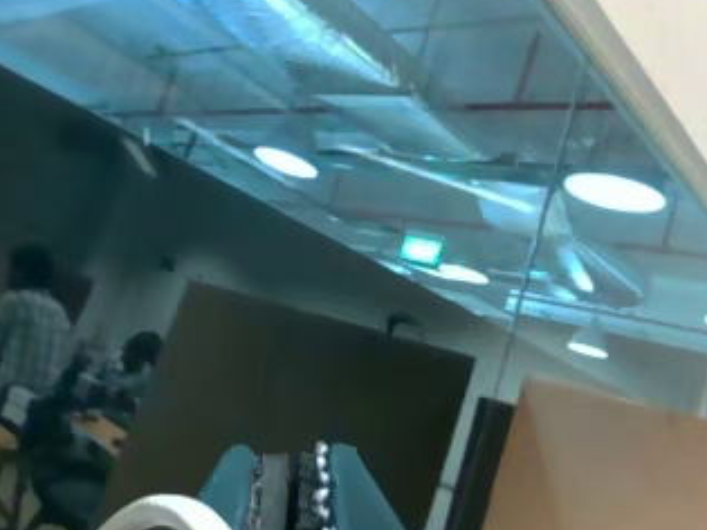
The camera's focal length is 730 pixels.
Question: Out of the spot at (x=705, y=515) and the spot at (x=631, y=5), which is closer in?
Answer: spot at (x=705, y=515)

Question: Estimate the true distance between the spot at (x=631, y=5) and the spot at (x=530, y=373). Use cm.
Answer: 60.4

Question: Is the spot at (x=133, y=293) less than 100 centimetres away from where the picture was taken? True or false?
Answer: True

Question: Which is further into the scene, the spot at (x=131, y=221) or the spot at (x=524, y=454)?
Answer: spot at (x=524, y=454)

